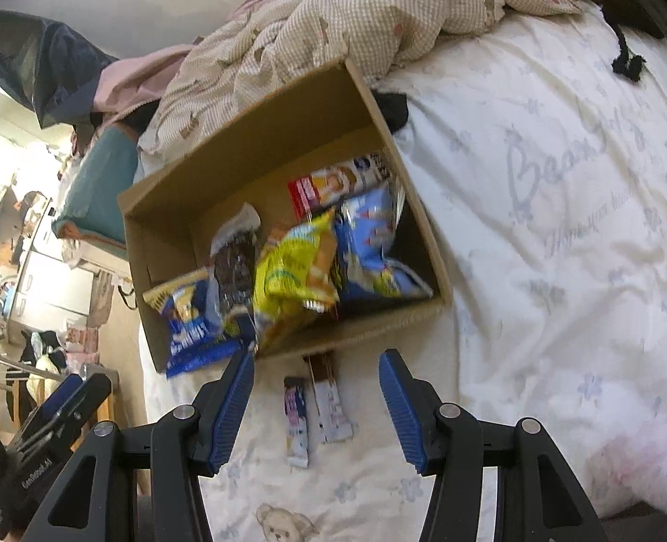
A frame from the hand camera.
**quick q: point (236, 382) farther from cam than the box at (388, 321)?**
No.

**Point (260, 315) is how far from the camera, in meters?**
0.175 meters.

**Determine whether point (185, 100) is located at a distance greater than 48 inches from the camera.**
No.

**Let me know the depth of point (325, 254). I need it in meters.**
0.203 meters.

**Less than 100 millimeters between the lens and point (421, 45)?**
No.

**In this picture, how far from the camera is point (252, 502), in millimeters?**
223 millimeters.

